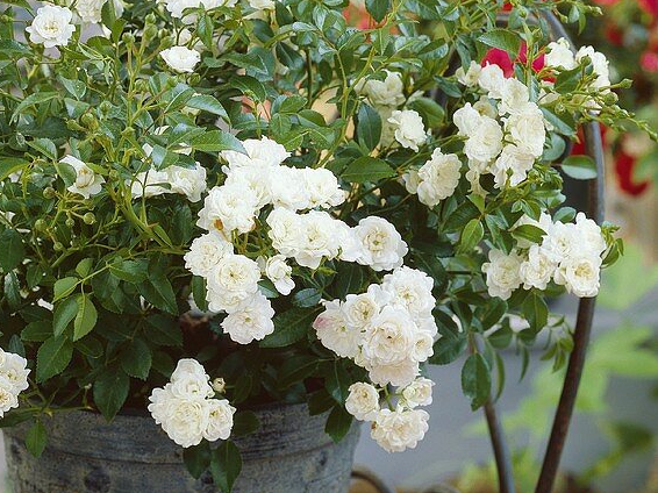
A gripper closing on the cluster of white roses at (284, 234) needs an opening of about twelve centimetres.
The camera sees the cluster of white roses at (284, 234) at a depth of one hundred fifty-three centimetres.
